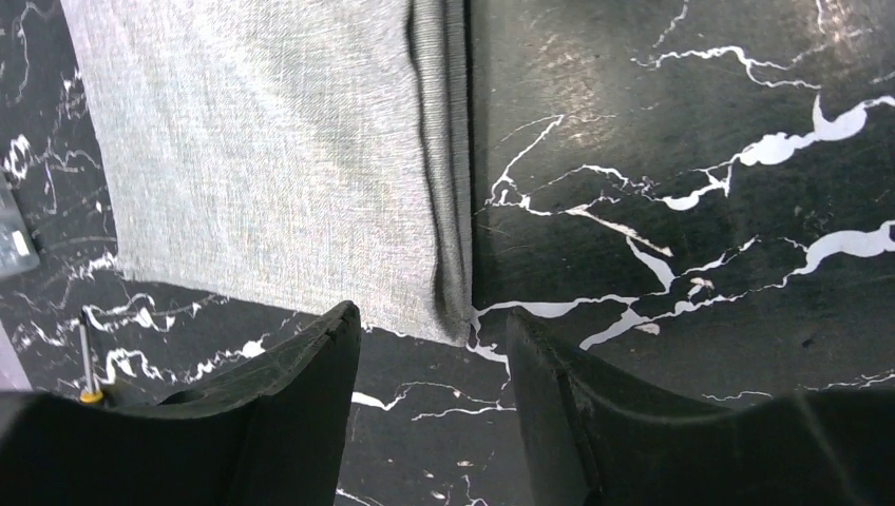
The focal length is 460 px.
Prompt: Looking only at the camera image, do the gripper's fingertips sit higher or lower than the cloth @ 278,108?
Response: Lower

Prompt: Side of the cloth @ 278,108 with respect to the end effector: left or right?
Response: Left

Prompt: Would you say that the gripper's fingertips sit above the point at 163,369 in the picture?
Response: Yes

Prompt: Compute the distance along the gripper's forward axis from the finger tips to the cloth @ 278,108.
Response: Around 3.8 inches

